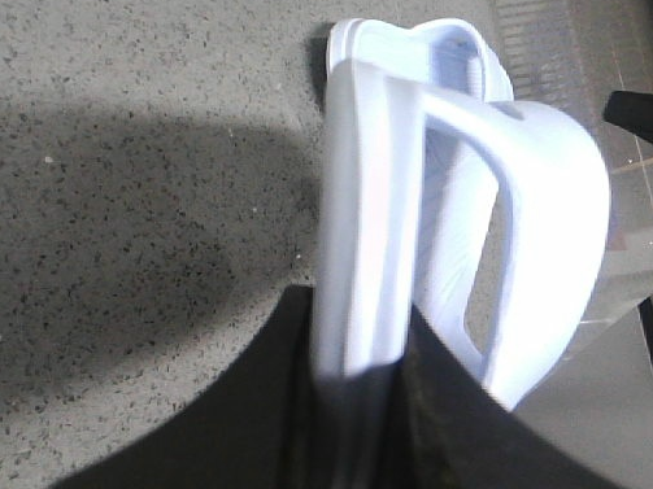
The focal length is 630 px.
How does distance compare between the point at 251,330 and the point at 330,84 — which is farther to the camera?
the point at 251,330

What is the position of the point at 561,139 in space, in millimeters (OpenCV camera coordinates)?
(65, -29, 171)

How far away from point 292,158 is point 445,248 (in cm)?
17.2

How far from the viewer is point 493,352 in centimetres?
16.6

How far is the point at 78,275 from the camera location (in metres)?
0.25

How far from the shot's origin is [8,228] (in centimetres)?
23.6

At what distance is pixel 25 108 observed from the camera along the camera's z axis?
0.25 meters

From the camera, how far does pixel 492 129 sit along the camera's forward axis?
142mm

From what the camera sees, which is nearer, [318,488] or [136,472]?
[136,472]

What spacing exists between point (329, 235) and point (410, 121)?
0.079 ft

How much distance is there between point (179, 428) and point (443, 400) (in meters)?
0.03

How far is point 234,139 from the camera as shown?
32.8 centimetres

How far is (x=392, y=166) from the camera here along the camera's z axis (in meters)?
0.10

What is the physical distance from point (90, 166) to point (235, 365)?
19.8cm

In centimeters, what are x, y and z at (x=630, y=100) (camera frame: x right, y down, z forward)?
(24.0, -11.3, 48.8)

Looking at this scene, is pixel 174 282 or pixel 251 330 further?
pixel 251 330

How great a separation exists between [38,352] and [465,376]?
7.58 inches

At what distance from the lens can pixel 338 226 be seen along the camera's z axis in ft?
0.33

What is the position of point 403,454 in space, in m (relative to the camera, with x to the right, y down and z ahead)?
(0.010, 0.027, 0.085)

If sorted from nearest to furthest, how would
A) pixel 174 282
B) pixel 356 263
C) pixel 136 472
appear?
pixel 136 472
pixel 356 263
pixel 174 282

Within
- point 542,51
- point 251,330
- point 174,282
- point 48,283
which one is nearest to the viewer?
point 48,283

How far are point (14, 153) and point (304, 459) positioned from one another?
0.20 metres

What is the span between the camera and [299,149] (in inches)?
14.42
